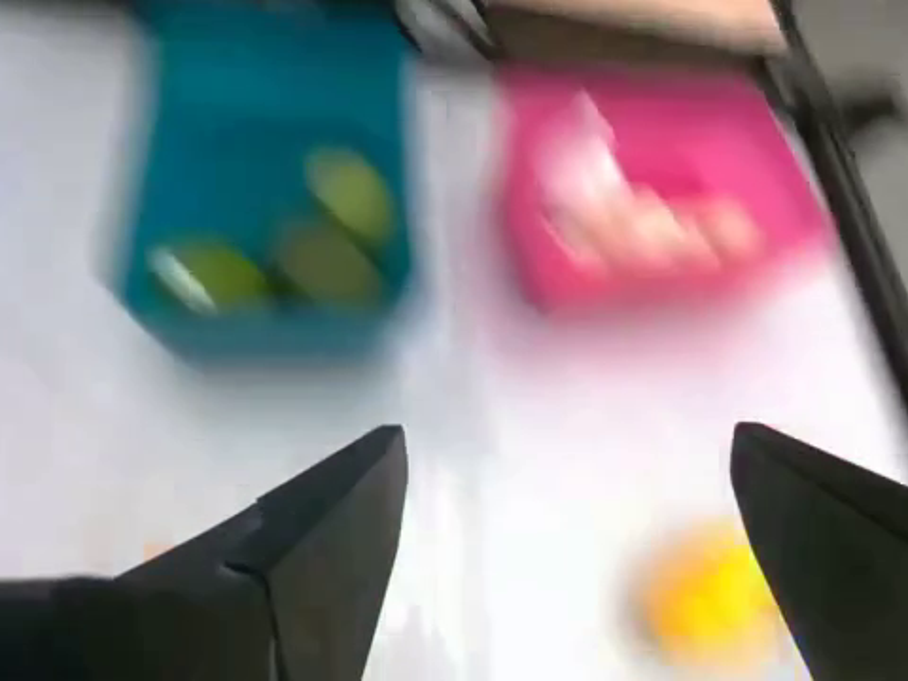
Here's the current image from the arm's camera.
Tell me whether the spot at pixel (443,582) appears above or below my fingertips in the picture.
Below.
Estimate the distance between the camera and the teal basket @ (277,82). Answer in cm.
Approx. 35.0cm.
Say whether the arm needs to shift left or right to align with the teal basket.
Left.
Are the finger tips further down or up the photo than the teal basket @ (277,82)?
Down.
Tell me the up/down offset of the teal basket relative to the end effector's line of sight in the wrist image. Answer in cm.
7.3cm up.
